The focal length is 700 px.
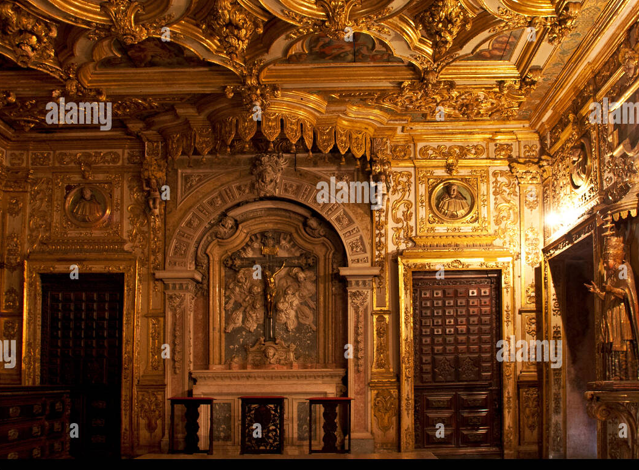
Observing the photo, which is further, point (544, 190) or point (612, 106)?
point (544, 190)

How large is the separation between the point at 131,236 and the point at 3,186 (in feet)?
7.15

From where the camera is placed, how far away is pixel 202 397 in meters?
10.5

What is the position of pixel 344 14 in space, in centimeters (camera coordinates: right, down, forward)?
(28, -242, 768)

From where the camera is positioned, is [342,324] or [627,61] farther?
[342,324]

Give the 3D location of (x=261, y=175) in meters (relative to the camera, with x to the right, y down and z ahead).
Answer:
(-0.92, -0.96, 11.38)

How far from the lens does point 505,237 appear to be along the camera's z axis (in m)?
11.2

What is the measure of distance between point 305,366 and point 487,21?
20.0 feet

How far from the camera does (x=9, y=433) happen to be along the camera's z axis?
317 inches

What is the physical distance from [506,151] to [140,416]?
23.4ft

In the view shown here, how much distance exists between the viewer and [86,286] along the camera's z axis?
11435mm

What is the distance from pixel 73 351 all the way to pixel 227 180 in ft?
11.8

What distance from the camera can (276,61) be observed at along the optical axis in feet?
29.8

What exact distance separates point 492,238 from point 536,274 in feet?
2.96

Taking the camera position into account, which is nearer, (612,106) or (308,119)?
(612,106)

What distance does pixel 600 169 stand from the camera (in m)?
8.18

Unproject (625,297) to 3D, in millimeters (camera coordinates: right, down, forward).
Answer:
(3127, 643, 7094)

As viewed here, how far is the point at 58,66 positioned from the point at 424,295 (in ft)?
20.6

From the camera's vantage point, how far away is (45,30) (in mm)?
8272

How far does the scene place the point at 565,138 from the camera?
9.82 metres

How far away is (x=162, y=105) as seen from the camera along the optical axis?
10339 mm
